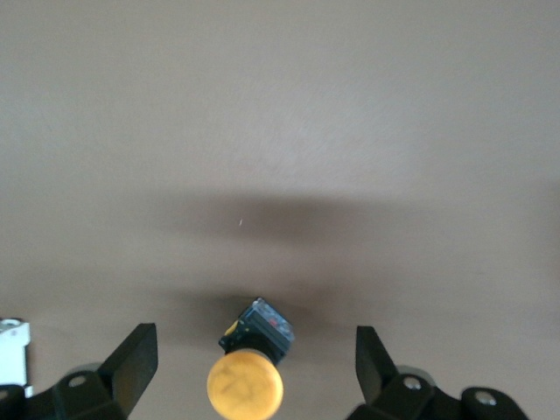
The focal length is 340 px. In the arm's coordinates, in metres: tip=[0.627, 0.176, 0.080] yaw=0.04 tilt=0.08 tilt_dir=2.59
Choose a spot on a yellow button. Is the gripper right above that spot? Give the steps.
Yellow button: at (246, 383)
Where the gripper would land: (274, 285)
Error right in the picture ≈ -0.007 m
Error up in the picture ≈ -0.025 m
Picture right, in the arm's axes = (cos(yaw), sin(yaw)) = (cos(0.04), sin(0.04)) = (0.999, 0.040)
Picture up, in the arm's axes = (-sin(yaw), cos(yaw)) = (-0.040, 0.999)
Move = error right × picture right + error up × picture up = -0.007 × (0.999, 0.040) + (-0.025) × (-0.040, 0.999) = (-0.006, -0.025) m
Goal = tip + move = (0.627, 0.176) + (-0.006, -0.025) = (0.621, 0.151) m
Distance to move = √((-0.006)² + (-0.025)²) = 0.026 m
Lined up (within 0.02 m)? 0.026 ≥ 0.02, so no
